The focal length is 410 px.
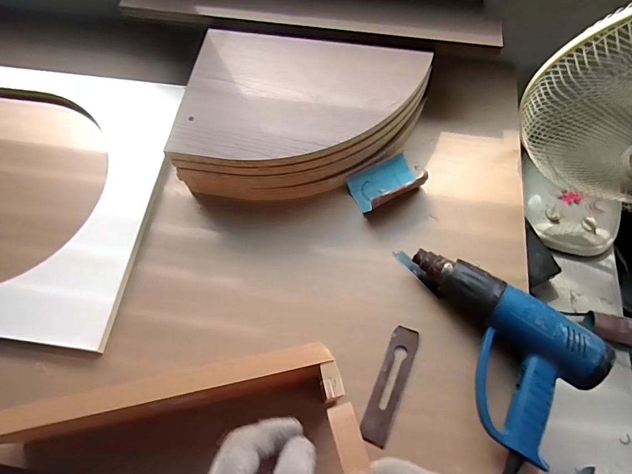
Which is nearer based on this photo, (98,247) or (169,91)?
(98,247)

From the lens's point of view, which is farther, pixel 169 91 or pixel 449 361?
pixel 169 91

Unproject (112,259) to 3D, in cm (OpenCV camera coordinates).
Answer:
(-30.3, 3.4, 60.9)

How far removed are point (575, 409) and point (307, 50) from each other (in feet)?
2.522

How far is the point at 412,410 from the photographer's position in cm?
54.8

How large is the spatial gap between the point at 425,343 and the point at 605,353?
0.707 feet

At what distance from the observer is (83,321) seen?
0.569 metres

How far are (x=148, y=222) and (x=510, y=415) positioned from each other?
1.915 ft

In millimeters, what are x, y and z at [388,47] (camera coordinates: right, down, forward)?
(118, -308, 665)

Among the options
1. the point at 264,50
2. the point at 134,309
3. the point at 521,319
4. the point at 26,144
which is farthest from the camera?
the point at 26,144

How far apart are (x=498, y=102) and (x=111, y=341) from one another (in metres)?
0.771

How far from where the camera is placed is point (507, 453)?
51.3 centimetres

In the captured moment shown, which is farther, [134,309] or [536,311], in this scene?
[134,309]

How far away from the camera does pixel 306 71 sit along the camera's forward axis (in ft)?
2.121

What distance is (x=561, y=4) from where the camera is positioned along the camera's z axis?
69.2 cm

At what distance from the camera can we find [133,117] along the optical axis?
0.745m

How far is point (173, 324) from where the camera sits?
0.594 meters

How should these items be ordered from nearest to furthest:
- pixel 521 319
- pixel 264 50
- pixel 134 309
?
pixel 521 319
pixel 134 309
pixel 264 50

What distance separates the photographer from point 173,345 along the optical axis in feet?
1.921

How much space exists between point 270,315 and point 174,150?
275mm

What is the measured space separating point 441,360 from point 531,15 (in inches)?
24.47

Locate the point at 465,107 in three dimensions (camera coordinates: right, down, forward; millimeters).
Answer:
(278, -242, 762)

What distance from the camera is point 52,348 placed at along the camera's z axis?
1.836 ft
